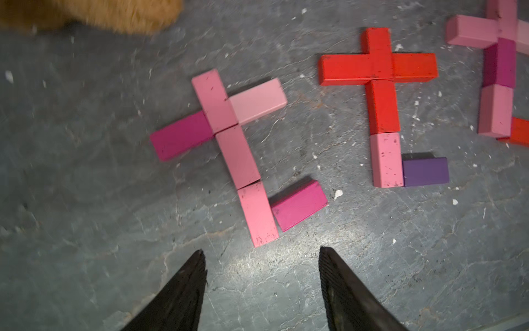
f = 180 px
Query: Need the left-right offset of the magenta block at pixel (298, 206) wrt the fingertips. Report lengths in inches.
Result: 1.5 right
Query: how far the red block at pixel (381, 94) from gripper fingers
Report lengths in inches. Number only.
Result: 8.9
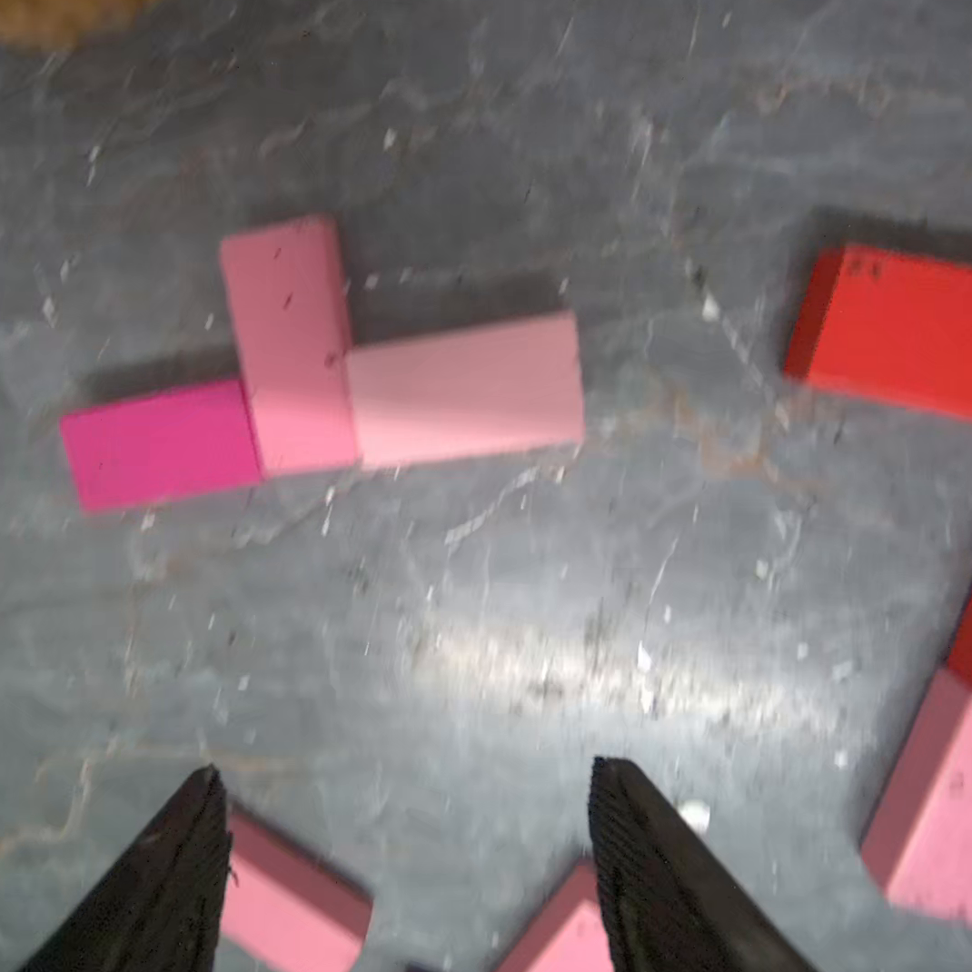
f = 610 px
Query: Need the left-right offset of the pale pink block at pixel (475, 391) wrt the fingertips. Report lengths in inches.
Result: 0.7 right
